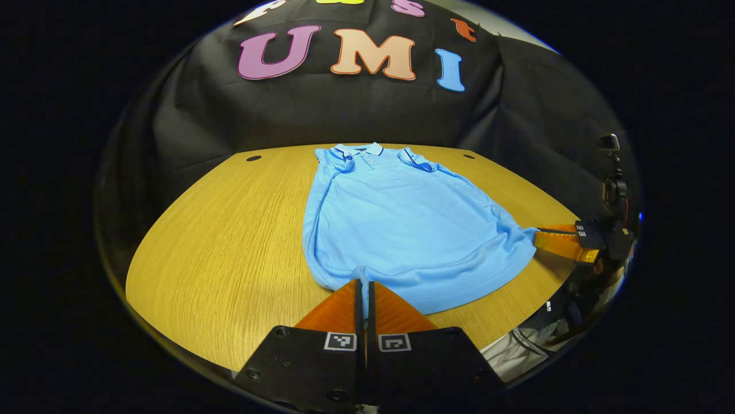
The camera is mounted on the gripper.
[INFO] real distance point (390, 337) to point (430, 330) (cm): 2.0
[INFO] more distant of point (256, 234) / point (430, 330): point (256, 234)
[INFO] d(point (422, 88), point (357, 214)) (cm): 69.6
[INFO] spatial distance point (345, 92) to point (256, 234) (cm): 62.1
